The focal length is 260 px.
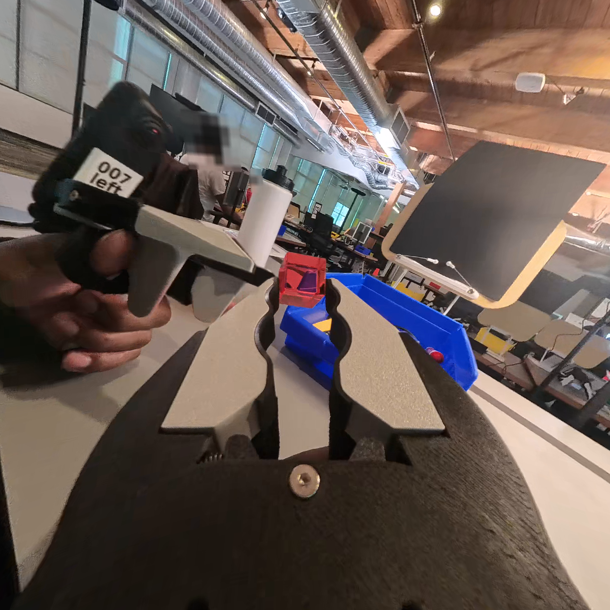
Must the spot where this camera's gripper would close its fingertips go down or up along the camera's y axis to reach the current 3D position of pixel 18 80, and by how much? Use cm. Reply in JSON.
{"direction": "up", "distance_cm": 340.5}

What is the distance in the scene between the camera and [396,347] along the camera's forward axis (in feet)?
0.292

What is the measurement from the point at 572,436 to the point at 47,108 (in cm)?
689.9

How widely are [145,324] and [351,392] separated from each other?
0.174 m

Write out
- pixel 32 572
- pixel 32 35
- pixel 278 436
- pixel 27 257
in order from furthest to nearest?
pixel 32 35 → pixel 278 436 → pixel 27 257 → pixel 32 572

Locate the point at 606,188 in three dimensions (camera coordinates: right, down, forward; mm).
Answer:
(4614, -1781, 3914)

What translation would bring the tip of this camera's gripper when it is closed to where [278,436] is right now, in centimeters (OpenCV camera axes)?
(-2.1, 12.3, 5.8)

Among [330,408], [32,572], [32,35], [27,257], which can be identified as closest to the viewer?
[32,572]

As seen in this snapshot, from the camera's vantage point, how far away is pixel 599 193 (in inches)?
159.00

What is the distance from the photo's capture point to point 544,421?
1.666ft

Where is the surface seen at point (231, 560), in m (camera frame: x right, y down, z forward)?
(-0.012, 0.041, 0.041)

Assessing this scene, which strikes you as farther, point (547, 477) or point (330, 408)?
point (547, 477)

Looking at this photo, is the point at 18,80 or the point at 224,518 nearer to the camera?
the point at 224,518

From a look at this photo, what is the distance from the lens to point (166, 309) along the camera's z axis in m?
0.202

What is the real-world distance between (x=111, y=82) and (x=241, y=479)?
6.924m

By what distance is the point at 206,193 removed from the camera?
7.202 feet

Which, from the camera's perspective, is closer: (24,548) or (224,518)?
(224,518)

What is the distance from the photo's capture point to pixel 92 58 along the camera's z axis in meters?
4.348

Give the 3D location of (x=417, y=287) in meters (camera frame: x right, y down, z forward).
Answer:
(1.531, -0.239, 3.470)

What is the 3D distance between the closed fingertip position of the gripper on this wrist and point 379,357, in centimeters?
8.0

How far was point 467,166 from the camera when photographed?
68.0 centimetres

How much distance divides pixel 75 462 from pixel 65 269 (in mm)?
107

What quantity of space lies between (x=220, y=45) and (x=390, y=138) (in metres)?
3.231

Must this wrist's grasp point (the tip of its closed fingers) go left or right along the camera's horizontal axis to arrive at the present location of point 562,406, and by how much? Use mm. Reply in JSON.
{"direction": "right", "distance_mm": 1408}

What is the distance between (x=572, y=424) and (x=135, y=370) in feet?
2.838

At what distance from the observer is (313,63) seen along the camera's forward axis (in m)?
4.589

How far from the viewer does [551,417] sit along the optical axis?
1.797 feet
